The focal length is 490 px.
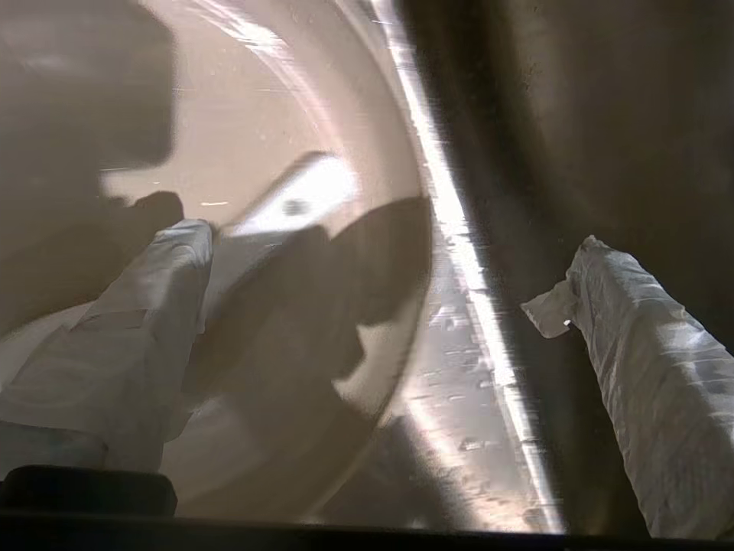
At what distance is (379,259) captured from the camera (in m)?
0.200

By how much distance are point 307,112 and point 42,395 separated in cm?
13.9

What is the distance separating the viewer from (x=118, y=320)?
0.088 m

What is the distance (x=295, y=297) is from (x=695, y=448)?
0.136 m

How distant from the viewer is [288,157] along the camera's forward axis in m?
0.183

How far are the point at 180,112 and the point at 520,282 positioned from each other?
0.543 ft

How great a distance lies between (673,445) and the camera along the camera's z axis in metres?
0.086

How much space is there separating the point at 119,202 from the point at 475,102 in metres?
0.152

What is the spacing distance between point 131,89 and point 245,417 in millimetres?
118

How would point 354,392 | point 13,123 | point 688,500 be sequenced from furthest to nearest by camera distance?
point 354,392 → point 13,123 → point 688,500

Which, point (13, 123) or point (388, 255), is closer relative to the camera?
point (13, 123)

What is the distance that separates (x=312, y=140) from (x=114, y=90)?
0.069 meters

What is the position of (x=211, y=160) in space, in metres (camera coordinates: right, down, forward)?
(-0.055, -0.040, 0.170)

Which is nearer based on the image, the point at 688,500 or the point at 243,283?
the point at 688,500

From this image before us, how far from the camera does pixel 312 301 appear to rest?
193mm

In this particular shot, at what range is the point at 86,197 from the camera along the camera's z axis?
0.497 feet

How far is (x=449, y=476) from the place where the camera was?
0.222 meters

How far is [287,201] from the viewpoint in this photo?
0.606 feet

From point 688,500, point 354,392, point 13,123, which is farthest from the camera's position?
point 354,392

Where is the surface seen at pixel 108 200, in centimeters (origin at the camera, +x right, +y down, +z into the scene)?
(-8.3, -2.4, 15.5)

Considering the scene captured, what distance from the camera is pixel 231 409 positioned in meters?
0.177

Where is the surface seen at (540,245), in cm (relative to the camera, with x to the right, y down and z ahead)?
(8.2, -1.4, 23.7)

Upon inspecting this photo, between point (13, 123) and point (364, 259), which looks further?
point (364, 259)
